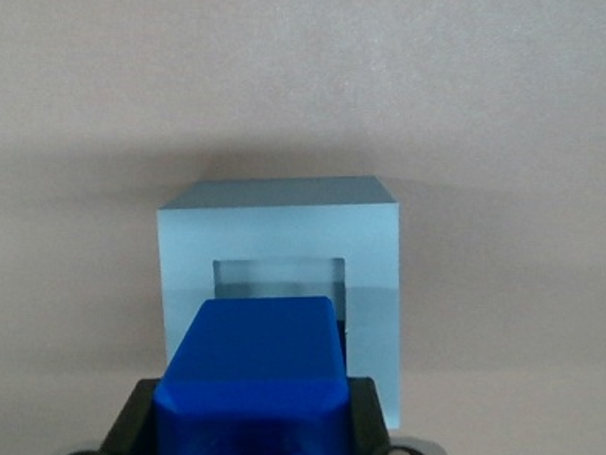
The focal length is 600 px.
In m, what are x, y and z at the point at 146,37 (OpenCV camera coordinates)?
(-0.076, -0.092, 0.284)

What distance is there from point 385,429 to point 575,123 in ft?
0.740

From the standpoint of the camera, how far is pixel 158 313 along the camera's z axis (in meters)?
0.313

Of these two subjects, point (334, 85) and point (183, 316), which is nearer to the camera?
point (183, 316)

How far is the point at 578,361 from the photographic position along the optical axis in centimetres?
31.7

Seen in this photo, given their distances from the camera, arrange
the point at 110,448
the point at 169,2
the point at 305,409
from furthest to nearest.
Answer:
the point at 169,2
the point at 305,409
the point at 110,448

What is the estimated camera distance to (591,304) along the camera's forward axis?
31.0 cm

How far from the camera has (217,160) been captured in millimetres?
296

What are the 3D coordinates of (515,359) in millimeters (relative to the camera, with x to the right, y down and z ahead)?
(111, 69, 317)

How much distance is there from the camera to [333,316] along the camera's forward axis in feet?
0.632

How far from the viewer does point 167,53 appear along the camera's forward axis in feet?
0.936

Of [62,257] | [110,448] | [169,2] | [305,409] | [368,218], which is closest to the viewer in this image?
[110,448]

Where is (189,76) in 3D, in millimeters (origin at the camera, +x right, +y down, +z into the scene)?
(-56, -74, 288)

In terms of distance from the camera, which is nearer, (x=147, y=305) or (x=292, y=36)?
(x=292, y=36)

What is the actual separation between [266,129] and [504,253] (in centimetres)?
13.6

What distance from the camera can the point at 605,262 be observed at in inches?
12.04

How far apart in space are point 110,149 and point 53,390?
0.135 meters

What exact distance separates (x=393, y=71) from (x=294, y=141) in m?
0.059

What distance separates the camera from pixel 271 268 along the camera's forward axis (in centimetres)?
23.0

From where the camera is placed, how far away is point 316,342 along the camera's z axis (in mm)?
169

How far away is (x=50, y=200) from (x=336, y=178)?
14.6cm

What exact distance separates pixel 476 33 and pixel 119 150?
185 millimetres

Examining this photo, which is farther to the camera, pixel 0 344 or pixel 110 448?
pixel 0 344
